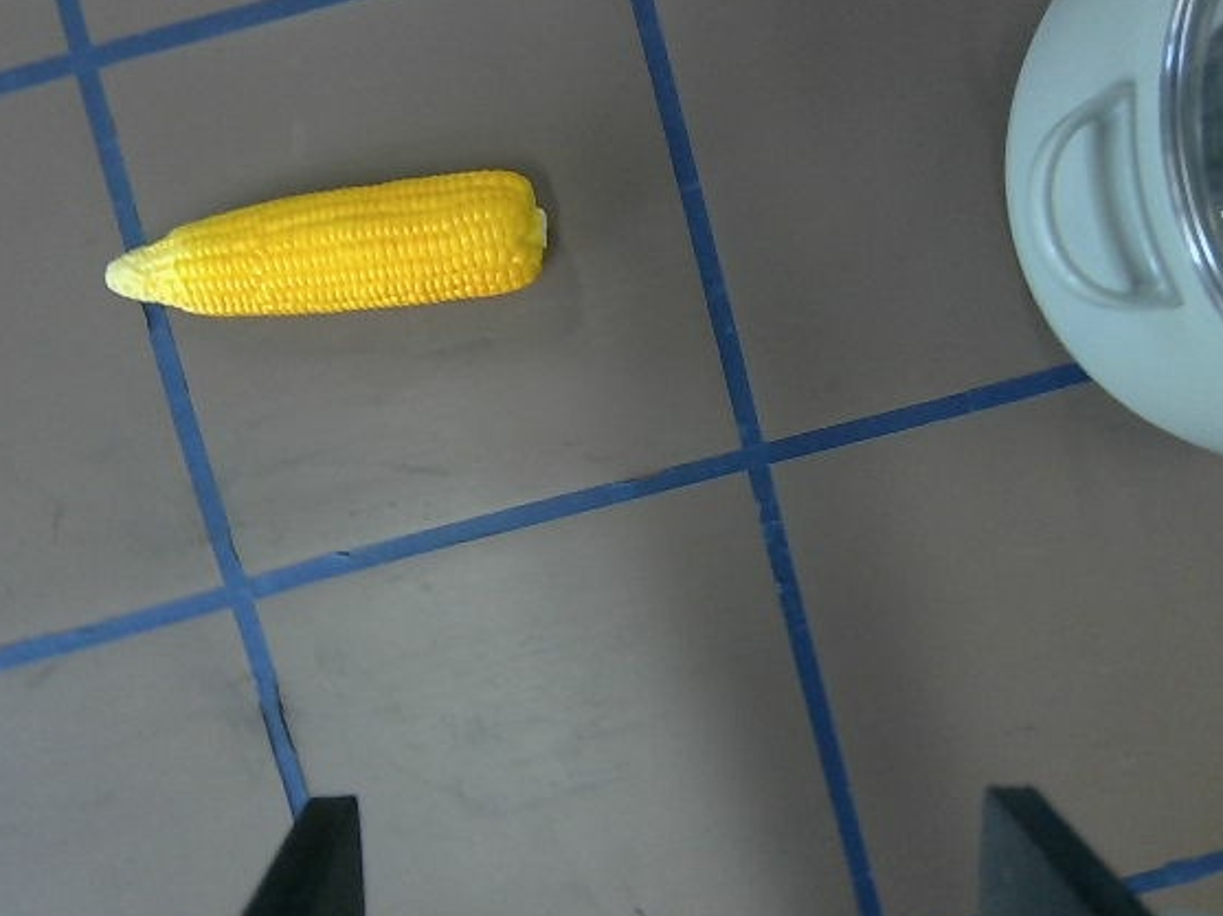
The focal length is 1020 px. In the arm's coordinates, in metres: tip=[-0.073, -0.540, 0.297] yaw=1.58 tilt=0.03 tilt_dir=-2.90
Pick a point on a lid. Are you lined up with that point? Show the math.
Lid: pixel (1219, 95)
Going straight down, the gripper lands at: (616, 530)
Gap right in the image ≈ 0.240 m
Gap up in the image ≈ 0.177 m
Image right, in the arm's axes = (cos(yaw), sin(yaw)) = (cos(1.58), sin(1.58)) = (-0.009, 1.000)
Image up, in the arm's axes = (-sin(yaw), cos(yaw)) = (-1.000, -0.009)
Move = gap right * image right + gap up * image up = 0.240 * (-0.009, 1.000) + 0.177 * (-1.000, -0.009) = (-0.179, 0.238) m
Target = tip + move = (-0.073, -0.540) + (-0.179, 0.238) = (-0.252, -0.302) m
Distance to move = sqrt((-0.179)^2 + 0.238^2) = 0.298 m
Lined up (within 0.02 m)? 0.298 >= 0.02, so no
